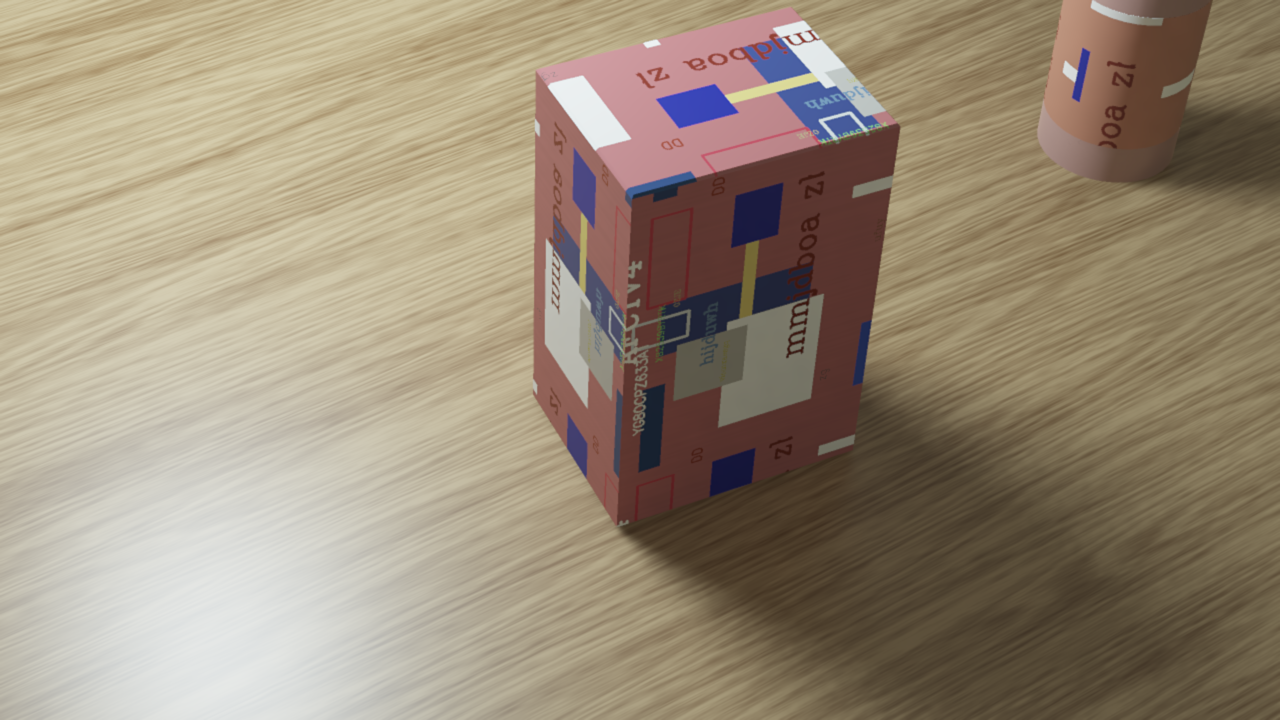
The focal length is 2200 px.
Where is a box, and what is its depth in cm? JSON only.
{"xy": [705, 258], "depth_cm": 59.5}
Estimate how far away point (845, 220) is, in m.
0.611
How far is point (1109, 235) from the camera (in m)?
0.764
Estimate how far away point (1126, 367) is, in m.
0.715
